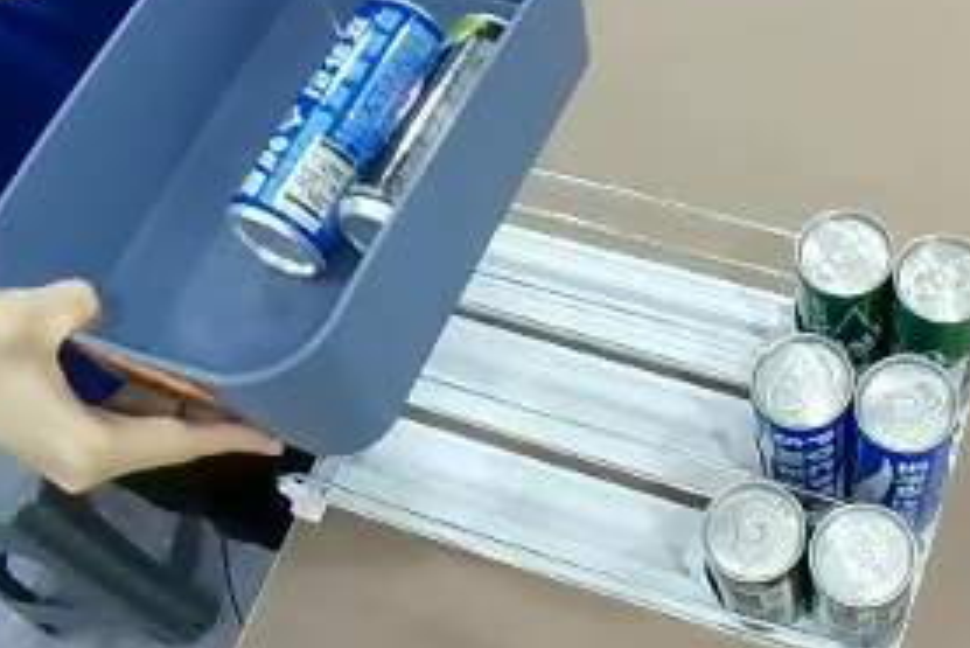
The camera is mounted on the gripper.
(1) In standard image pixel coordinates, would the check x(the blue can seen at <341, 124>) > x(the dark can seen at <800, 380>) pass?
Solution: no
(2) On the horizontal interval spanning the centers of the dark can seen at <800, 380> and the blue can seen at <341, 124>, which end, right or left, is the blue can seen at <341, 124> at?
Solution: left
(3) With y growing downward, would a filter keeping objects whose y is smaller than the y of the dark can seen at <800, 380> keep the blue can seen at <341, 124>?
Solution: yes
